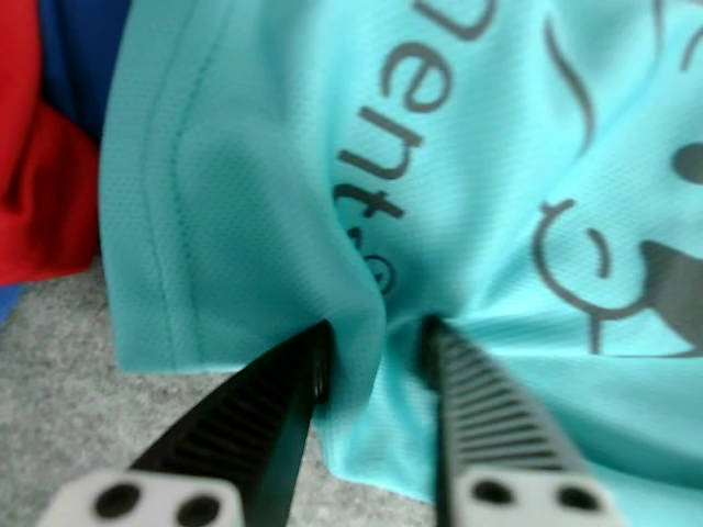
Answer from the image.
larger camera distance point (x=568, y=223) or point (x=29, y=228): Point (x=568, y=223).
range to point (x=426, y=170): 4.3 inches.
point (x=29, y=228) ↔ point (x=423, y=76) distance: 3.3 inches.
